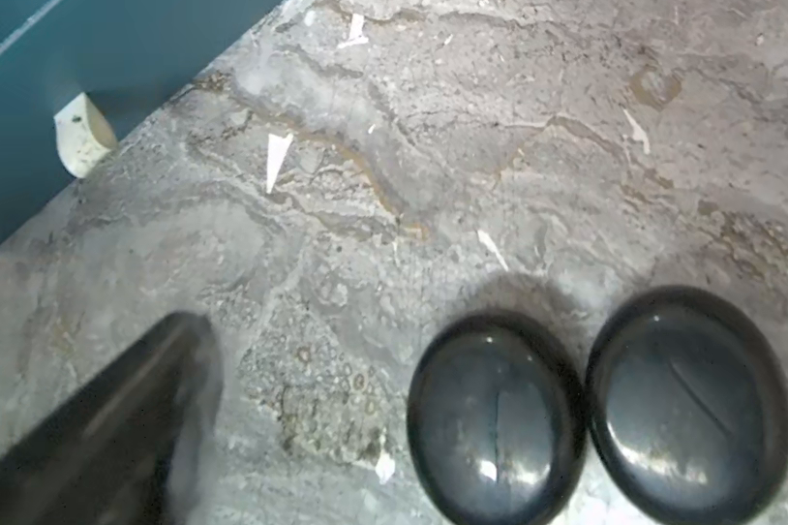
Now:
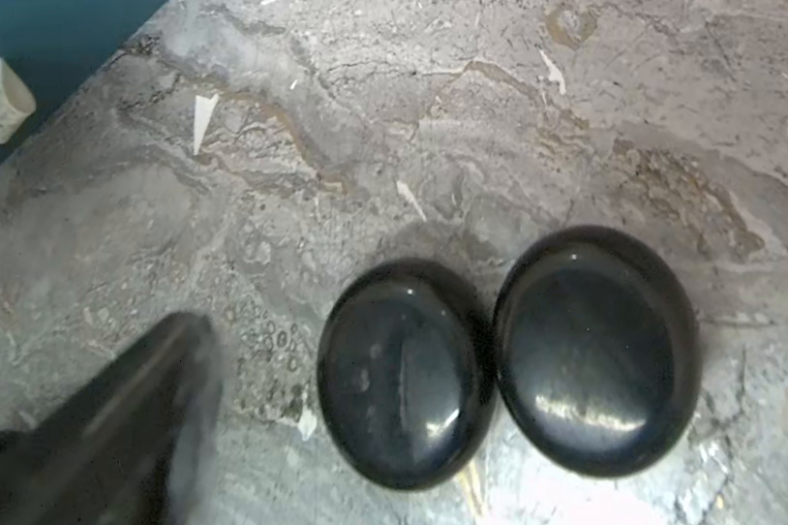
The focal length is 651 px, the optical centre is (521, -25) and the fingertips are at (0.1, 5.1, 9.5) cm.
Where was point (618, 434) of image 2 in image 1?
[716, 492]
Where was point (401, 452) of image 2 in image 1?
[498, 503]
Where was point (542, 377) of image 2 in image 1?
[641, 434]
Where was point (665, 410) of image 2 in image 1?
[761, 470]
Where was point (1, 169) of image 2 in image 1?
[61, 196]
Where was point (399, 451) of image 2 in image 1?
[496, 502]
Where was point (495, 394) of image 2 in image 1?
[588, 448]
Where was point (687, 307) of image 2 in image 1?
[777, 369]
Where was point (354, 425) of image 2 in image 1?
[449, 475]
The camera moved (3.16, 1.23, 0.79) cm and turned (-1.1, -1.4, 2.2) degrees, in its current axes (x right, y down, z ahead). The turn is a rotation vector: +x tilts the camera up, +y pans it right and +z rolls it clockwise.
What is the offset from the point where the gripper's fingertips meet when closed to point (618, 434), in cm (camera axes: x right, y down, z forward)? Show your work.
In image 1: (716, 492)
Lens distortion: small
Corrected for the turn = (716, 492) rotated by (1.1, 1.4, -2.2) degrees = (750, 468)
Shift in x = 750 − 618 = 132 px
Pixels from centre = 750 − 521 = 229 px
Depth = (focal length × move right − pixels from centre × move ahead) / shift = (651 × 3.16 − 229 × 0.79) / 132 = (2057.16 − 180.91) / 132 = 1876.25 / 132 = 14.2 cm
Right of the camera ≈ 2.1 cm
Down from the camera ≈ 9.4 cm
From the fingertips = (right, down, depth) − fingertips = (2.1, 9.4, 14.2) − (0.1, 5.1, 9.5) = (2.0, 4.3, 4.7) cm
Is that point where the fingertips would close? no
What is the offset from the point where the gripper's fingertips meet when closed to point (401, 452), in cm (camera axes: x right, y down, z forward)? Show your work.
In image 1: (498, 503)
Lens distortion: small
Corrected for the turn = (498, 503) rotated by (1.1, 1.4, -2.2) degrees = (534, 483)
Shift in x = 534 − 401 = 133 px
Pixels from centre = 534 − 521 = 13 px
Depth = (focal length × move right − pixels from centre × move ahead) / shift = (651 × 3.16 − 13 × 0.79) / 133 = (2057.16 − 10.27) / 133 = 2046.89 / 133 = 15.4 cm
Right of the camera ≈ -2.8 cm
Down from the camera ≈ 10.6 cm
From the fingertips = (right, down, depth) − fingertips = (-2.8, 10.6, 15.4) − (0.1, 5.1, 9.5) = (-2.9, 5.5, 5.9) cm
Is that point where the fingertips would close? no
